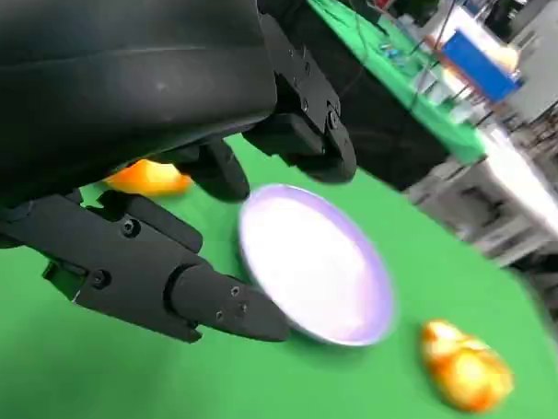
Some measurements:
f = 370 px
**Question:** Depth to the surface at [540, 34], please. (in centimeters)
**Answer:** about 135.0 centimeters

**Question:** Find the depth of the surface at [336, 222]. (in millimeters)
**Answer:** about 467 millimeters

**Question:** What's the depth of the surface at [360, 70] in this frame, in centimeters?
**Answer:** about 92.2 centimeters

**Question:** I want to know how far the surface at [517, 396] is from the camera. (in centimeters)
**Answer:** about 47.3 centimeters

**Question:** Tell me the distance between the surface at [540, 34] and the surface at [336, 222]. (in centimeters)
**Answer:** about 144.2 centimeters

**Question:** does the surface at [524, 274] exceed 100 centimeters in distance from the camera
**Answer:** yes

